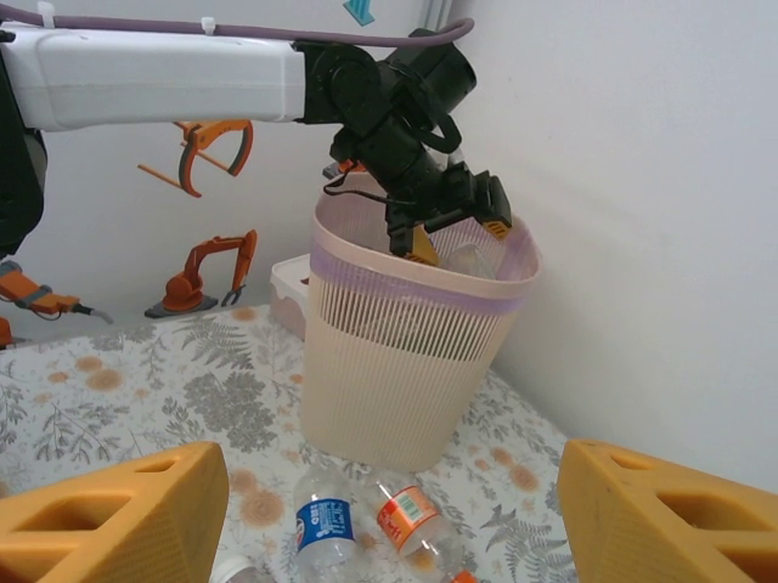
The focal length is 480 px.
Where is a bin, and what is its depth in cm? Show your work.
Position in the image: (401, 366)
Opposite edges: (309, 302), (494, 356)
Apparent size = √((494 − 309)² + (356 − 302)²) = 193 px
Real size ≈ 20.7 cm
Depth = focal length × real size ÷ apparent size = 480 × 20.7 ÷ 193 = 51.5 cm
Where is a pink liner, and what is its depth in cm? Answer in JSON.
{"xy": [413, 286], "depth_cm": 45.5}
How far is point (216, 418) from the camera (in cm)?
61.3
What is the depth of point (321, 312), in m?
0.512
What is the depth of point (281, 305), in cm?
79.6
